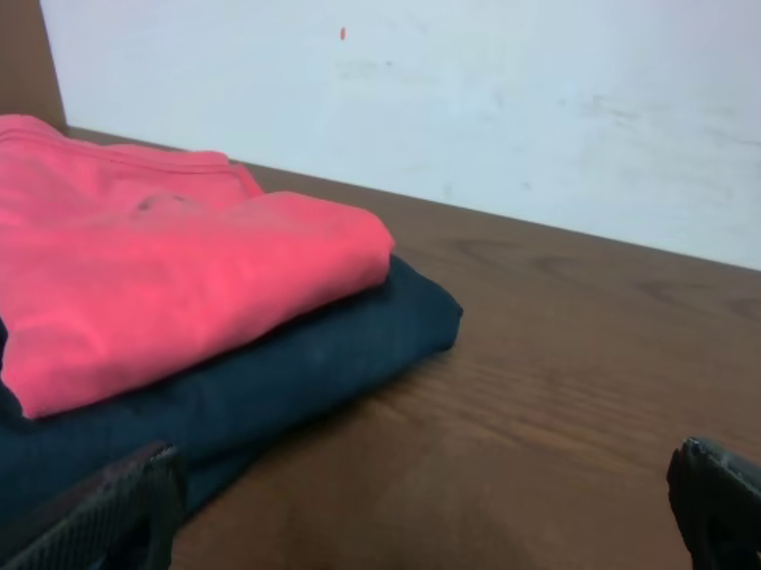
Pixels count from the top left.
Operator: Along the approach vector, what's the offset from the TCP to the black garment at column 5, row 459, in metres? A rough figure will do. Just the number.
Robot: 0.06
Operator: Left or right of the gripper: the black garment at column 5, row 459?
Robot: left
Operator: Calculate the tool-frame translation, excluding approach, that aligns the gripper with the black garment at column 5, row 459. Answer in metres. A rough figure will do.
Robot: left: 0.14, down: 0.06
